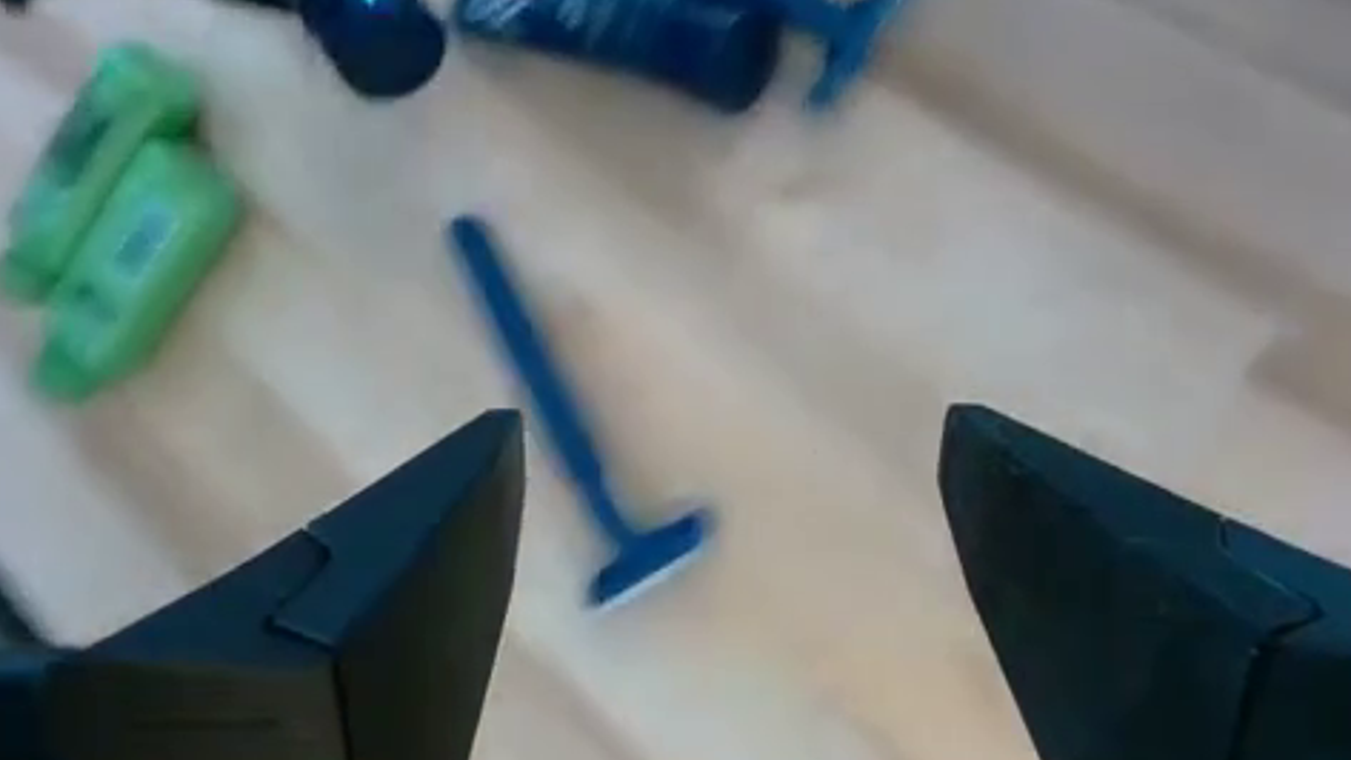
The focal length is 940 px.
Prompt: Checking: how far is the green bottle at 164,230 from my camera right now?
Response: 11.6in

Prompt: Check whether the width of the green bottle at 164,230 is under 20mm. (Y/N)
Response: N

